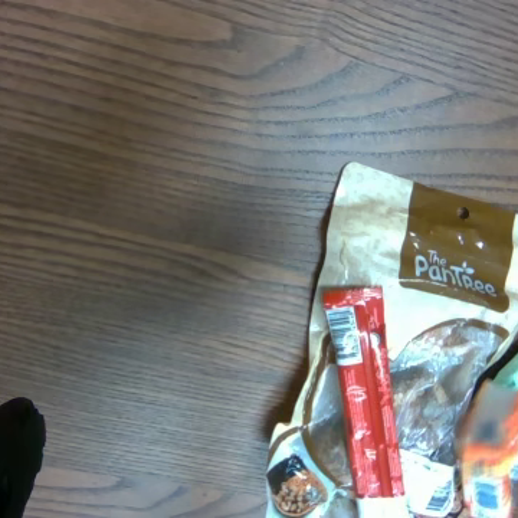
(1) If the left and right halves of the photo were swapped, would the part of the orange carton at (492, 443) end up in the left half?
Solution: yes
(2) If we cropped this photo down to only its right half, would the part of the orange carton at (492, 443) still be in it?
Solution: yes
